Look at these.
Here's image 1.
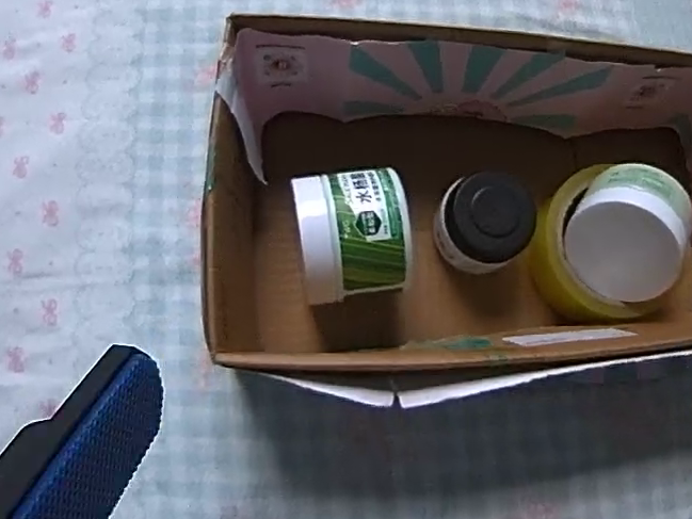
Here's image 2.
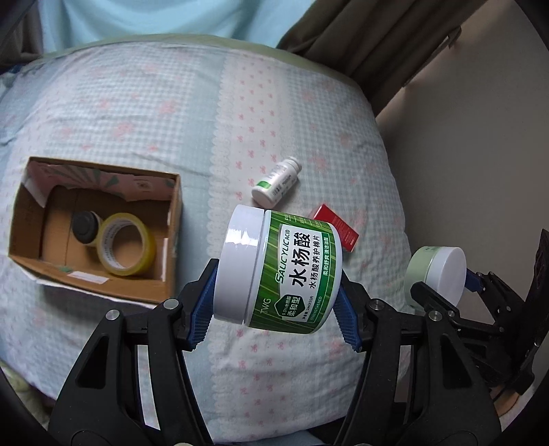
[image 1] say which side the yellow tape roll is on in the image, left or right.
Right.
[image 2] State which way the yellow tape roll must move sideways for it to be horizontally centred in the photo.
Right.
